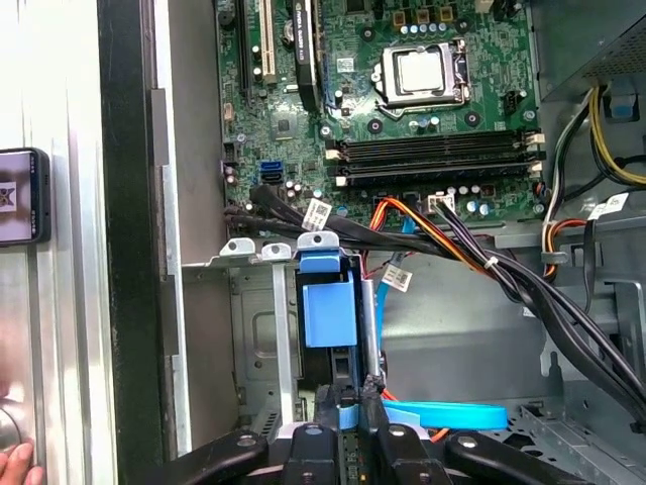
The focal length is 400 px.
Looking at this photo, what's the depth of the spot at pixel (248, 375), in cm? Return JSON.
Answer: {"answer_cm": 31.7}
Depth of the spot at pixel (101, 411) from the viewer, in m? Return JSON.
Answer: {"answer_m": 0.330}
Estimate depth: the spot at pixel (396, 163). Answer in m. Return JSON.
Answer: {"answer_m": 0.302}
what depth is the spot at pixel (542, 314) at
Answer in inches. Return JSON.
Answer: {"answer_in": 8.6}
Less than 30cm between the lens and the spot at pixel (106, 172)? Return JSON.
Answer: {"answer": true}
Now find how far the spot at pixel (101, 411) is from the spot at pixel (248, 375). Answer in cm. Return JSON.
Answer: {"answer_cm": 13.1}
